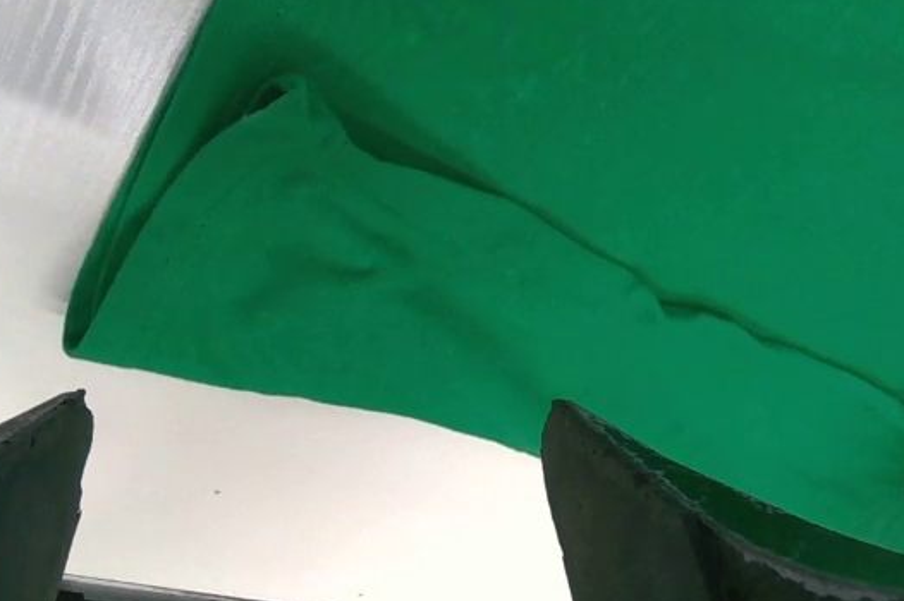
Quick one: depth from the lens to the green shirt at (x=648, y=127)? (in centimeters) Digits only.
22
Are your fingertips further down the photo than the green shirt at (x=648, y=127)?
yes
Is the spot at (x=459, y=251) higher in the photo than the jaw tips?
yes
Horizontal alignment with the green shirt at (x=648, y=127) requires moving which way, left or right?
right
